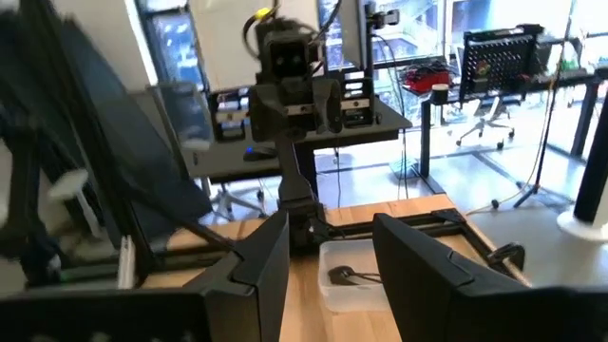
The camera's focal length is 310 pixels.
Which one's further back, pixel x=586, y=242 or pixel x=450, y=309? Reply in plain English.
Pixel x=586, y=242 is further away.

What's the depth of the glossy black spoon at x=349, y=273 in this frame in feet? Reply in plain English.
Roughly 2.0 feet.

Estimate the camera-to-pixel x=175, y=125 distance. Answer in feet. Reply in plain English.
Depth: 6.3 feet.

